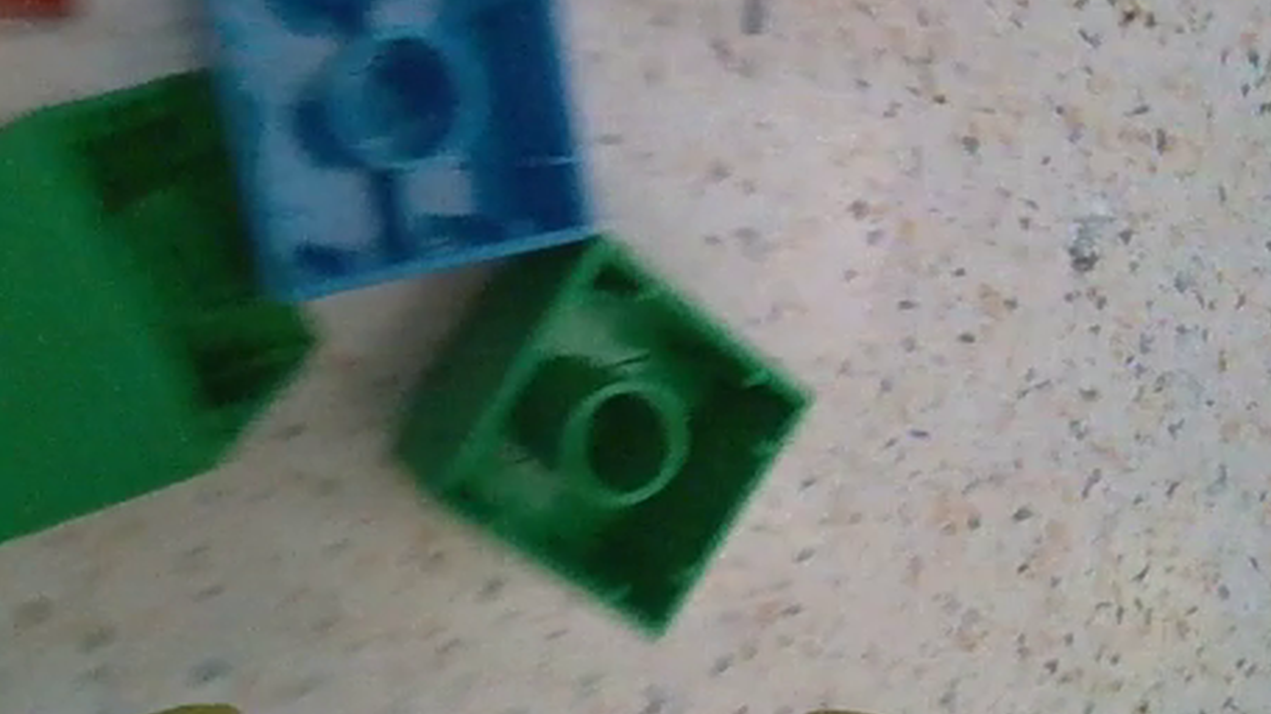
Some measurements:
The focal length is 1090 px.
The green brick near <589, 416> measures 4 centimetres across.
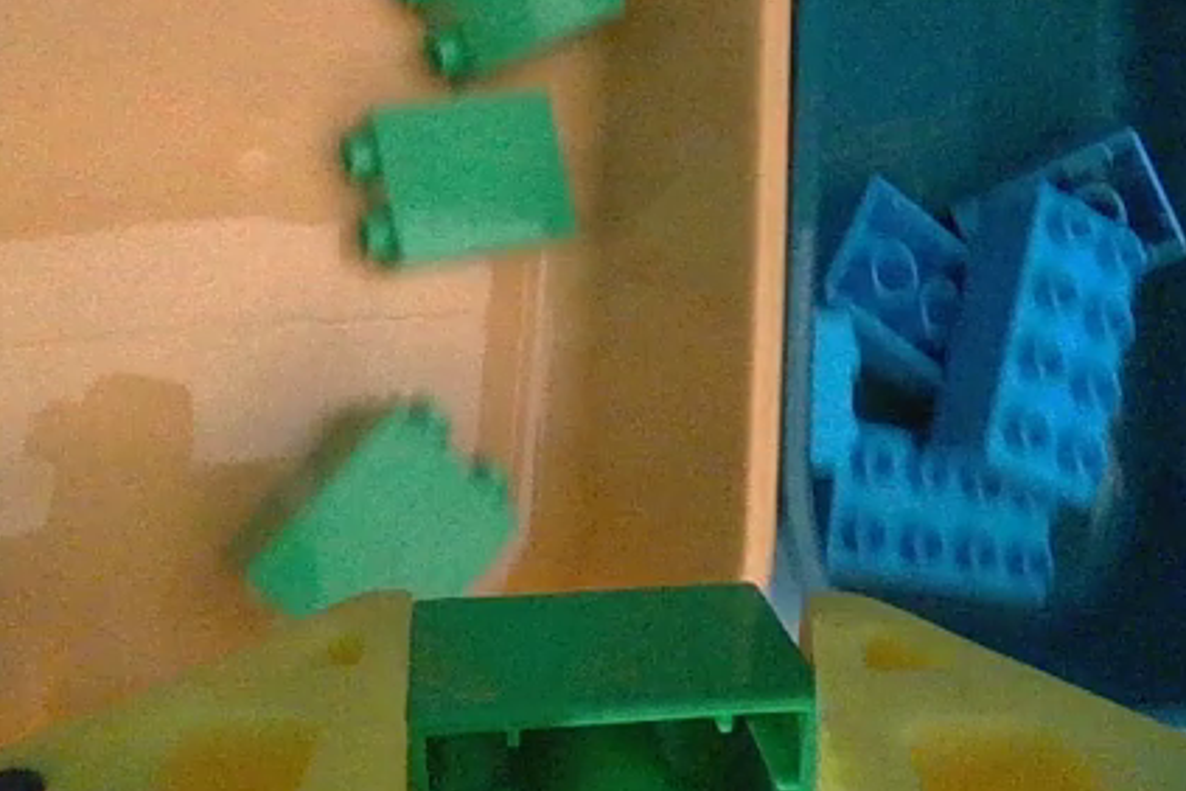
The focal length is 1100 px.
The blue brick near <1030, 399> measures 4 centimetres across.
